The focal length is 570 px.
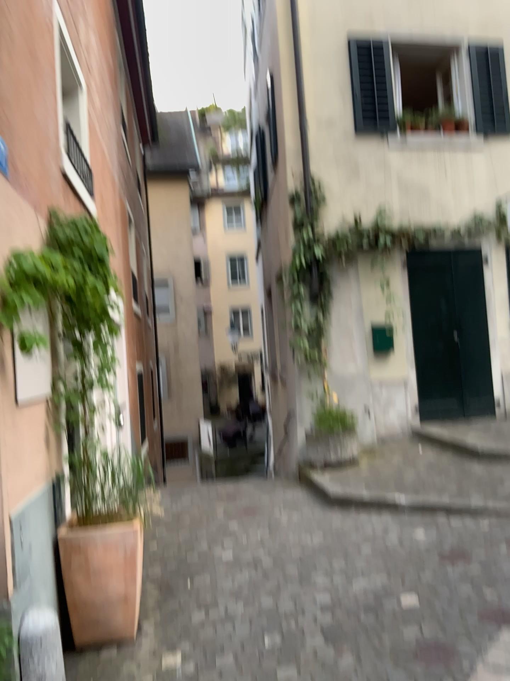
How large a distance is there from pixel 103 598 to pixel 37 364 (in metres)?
1.31

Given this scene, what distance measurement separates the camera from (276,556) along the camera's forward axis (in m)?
3.88

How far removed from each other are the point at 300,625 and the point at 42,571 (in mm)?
1285

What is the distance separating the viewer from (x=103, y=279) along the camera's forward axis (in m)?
3.38

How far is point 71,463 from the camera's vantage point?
317 cm

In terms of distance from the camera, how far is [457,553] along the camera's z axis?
3480 mm

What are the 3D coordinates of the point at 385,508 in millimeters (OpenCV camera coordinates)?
(1046, 1372, 4621)

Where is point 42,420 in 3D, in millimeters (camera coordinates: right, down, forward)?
(-1043, 399, 2785)

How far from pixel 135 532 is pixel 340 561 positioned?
4.45 feet

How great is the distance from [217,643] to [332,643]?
1.88 feet

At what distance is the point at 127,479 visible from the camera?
3.14 meters

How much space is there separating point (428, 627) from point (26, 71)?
3.59 m

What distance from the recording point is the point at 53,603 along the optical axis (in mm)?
2777

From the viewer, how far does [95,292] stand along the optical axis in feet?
10.8

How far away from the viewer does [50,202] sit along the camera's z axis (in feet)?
11.2

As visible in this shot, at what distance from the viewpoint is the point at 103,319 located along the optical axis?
3365 mm

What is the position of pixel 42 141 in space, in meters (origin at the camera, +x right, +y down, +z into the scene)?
(-1.27, -1.17, 3.39)
